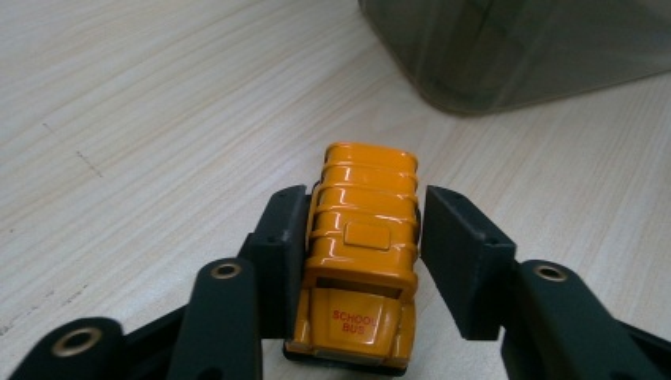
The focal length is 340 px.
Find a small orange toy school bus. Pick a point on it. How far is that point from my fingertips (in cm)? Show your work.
Where the fingertips would meet: pixel (364, 213), depth ~ 11.4 cm
Small orange toy school bus: pixel (363, 254), depth ~ 8.5 cm
Forward = object depth - fingertip depth = 8.5 - 11.4 = -2.9 cm
Right of the fingertips ~ -0.3 cm
Down from the fingertips ~ 0.8 cm
Straight-line distance = sqrt(forward**2 + right**2 + down**2) = sqrt((-2.9)**2 + (-0.3)**2 + 0.8**2) = 3.0 cm
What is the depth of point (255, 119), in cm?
15.9
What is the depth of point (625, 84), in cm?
18.7
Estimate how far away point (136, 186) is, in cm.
13.6
